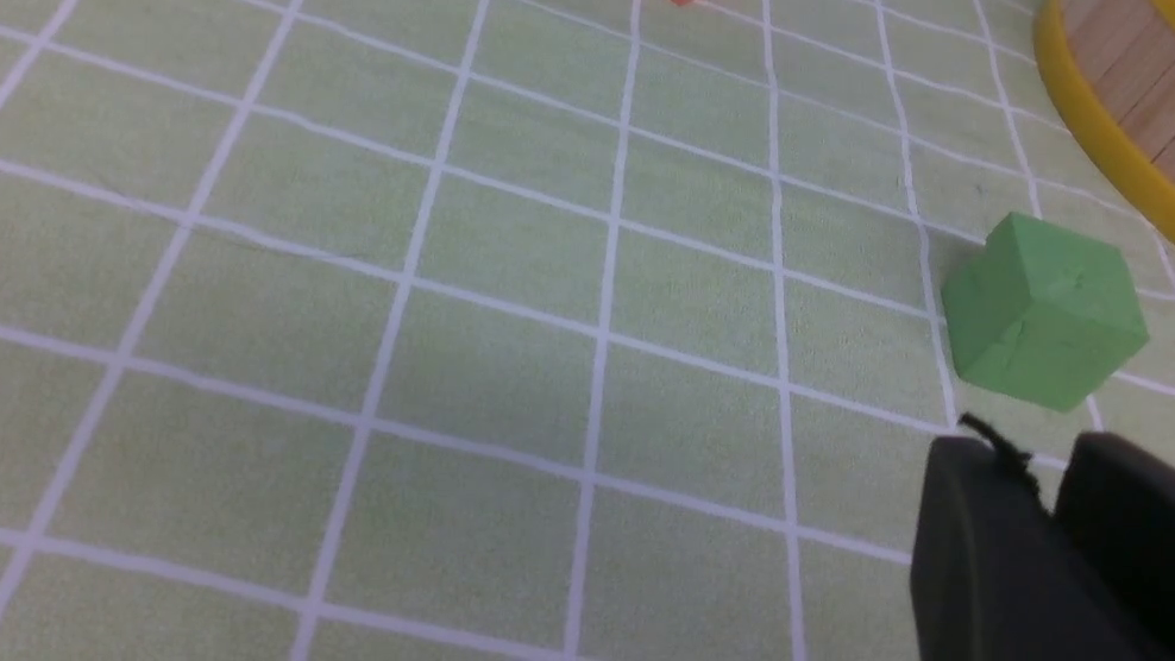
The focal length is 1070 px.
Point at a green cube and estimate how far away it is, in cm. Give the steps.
Pixel: (1040, 300)
Edges: (945, 282), (1141, 347)
Apparent size = √((1141 − 945)² + (347 − 282)²) = 206 px
Real size ≈ 5.3 cm
Distance from the camera = focal length × real size ÷ apparent size = 1070 × 5.3 ÷ 206 = 27.5 cm
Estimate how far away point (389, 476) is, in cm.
21.4
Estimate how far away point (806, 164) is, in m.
0.331
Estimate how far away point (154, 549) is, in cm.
19.0
